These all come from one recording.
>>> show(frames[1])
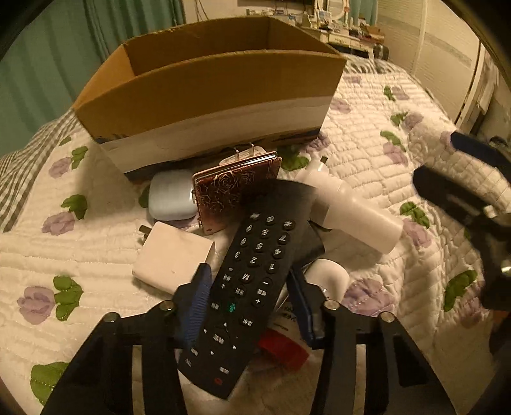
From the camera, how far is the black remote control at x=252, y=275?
Looks like 4.1 in.

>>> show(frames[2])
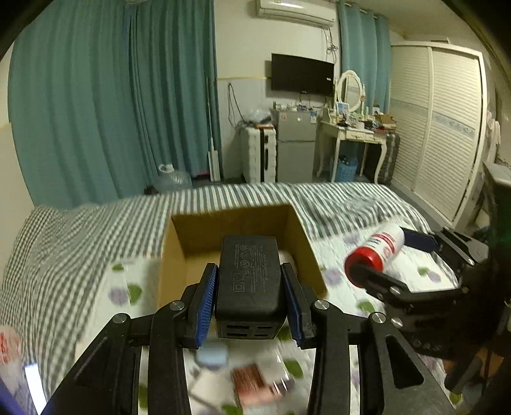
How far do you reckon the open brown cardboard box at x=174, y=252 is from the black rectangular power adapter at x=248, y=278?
Just about 9.5 in.

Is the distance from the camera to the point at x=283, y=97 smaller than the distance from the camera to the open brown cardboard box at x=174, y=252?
No.

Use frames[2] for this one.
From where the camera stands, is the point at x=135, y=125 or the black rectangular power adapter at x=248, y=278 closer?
The black rectangular power adapter at x=248, y=278 is the nearer one.

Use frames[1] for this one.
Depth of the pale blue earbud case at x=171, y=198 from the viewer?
Approximately 6.3 in.

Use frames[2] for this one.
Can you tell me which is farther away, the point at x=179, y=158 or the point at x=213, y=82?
The point at x=179, y=158.

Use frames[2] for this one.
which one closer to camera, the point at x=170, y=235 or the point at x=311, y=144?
The point at x=170, y=235 is closer.

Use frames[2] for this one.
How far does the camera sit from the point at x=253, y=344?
The depth is 10.8 in.

